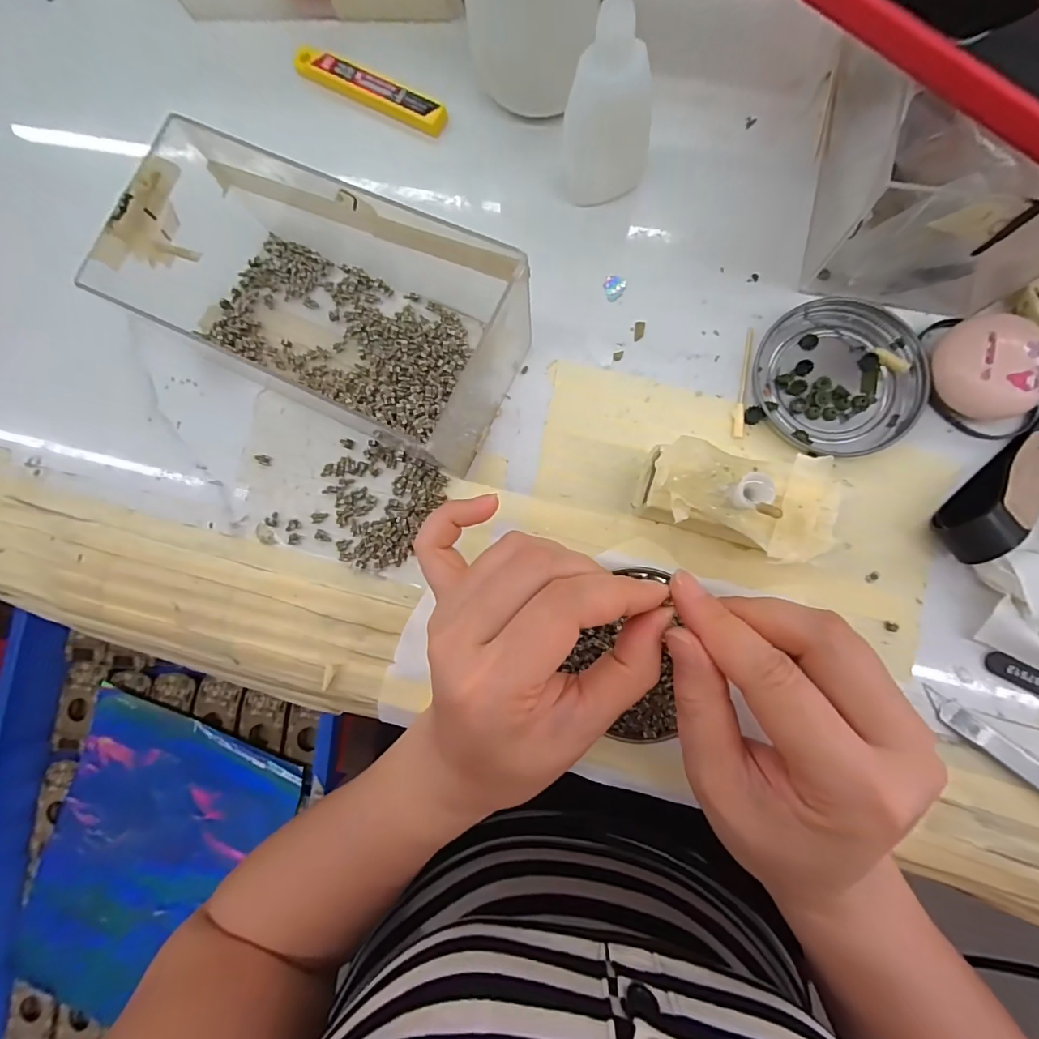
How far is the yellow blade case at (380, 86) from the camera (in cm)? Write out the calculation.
Edge pixels: (295, 55), (446, 125)
Real size ≈ 9.8 cm
Size in the image = sqrt((446 - 295)^2 + (125 - 55)^2) = 166 px
Focal length ≈ 480 px
Depth = focal length * real size / size in the image = 480 * 9.8 / 166 = 28.3 cm
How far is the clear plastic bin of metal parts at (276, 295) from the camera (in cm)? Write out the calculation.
Edge pixels: (127, 186), (515, 378)
Real size ≈ 21.3 cm
Size in the image = sqrt((515 - 127)^2 + (378 - 186)^2) = 433 px
Depth = focal length * real size / size in the image = 480 * 21.3 / 433 = 23.6 cm
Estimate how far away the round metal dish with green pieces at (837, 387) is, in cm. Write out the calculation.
Edge pixels: (750, 377), (930, 377)
Real size ≈ 9.0 cm
Size in the image = 930 - 750 = 180 px
Depth = focal length * real size / size in the image = 480 * 9.0 / 180 = 24.0 cm
